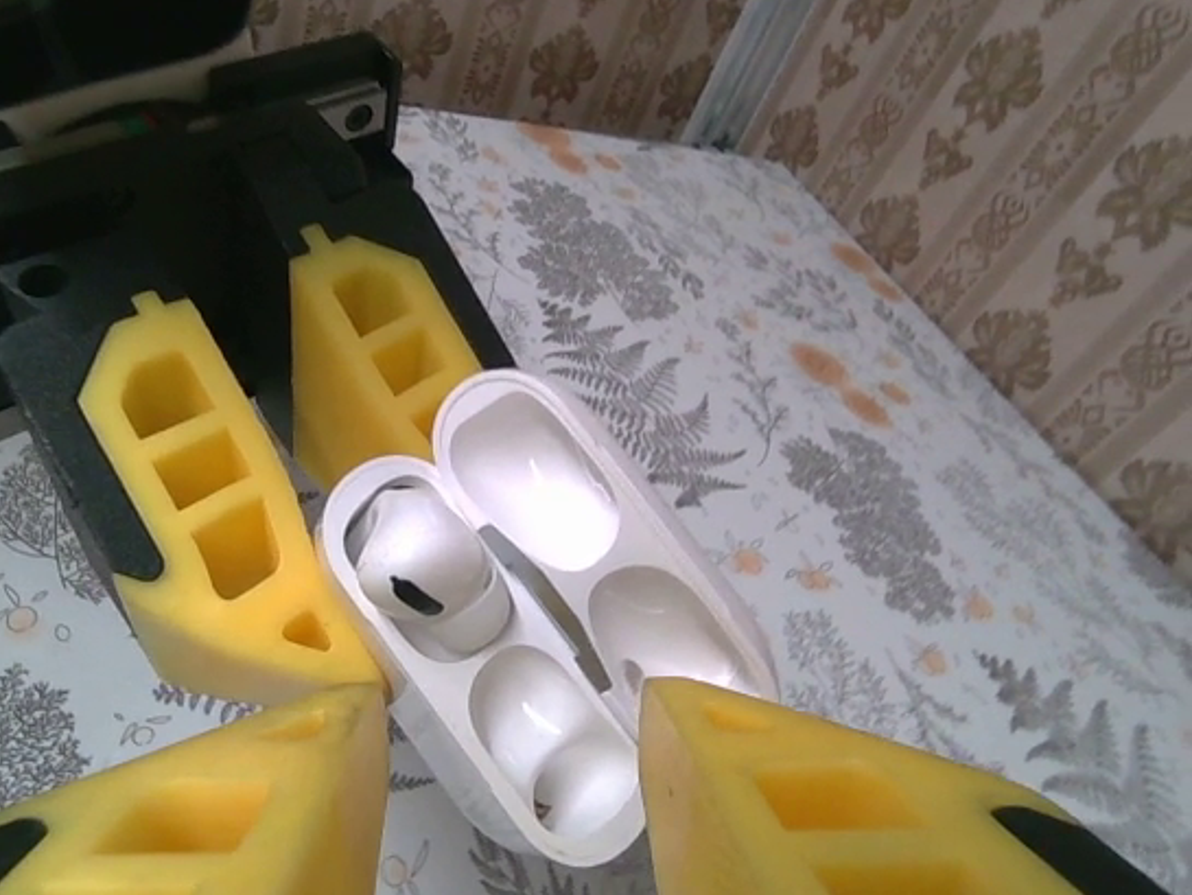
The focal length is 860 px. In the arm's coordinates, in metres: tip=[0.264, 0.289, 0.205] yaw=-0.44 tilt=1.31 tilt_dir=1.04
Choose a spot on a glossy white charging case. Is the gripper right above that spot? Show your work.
Glossy white charging case: pixel (663, 637)
Spot straight below the gripper: (468, 791)
Gap right in the image ≈ 0.020 m
Gap up in the image ≈ 0.015 m
Image right, in the arm's axes = (cos(yaw), sin(yaw)) = (cos(-0.44), sin(-0.44)) = (0.905, -0.426)
Image up, in the arm's axes = (-sin(yaw), cos(yaw)) = (0.426, 0.905)
Move = gap right × image right + gap up × image up = 0.020 × (0.905, -0.426) + 0.015 × (0.426, 0.905) = (0.024, 0.005) m
Target = tip + move = (0.264, 0.289) + (0.024, 0.005) = (0.288, 0.294) m
Length of the move = √(0.024² + 0.005²) = 0.025 m
Lined up (within 0.02 m)? 0.025 ≥ 0.02, so no
